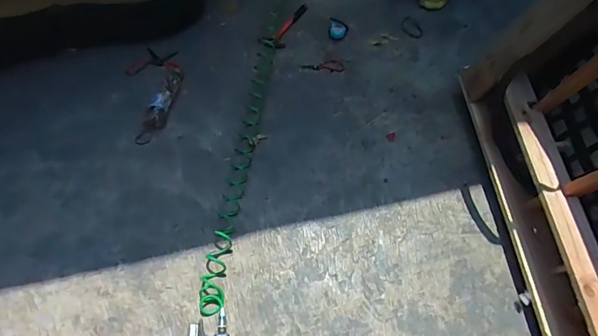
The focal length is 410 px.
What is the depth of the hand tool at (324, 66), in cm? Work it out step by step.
Edge pixels: (299, 66), (344, 66)
True span across the view: about 16.9 cm
Span in pixels = 344 - 299 = 45 px
Distance = focal length * true span / span in pixels = 410 * 16.9 / 45 = 154.0 cm
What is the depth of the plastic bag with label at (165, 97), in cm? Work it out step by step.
Edge pixels: (176, 68), (150, 130)
True span across the view: about 23.2 cm
Span in pixels = sqrt((176 - 150)^2 + (130 - 68)^2) = 67 px
Distance = focal length * true span / span in pixels = 410 * 23.2 / 67 = 142.0 cm
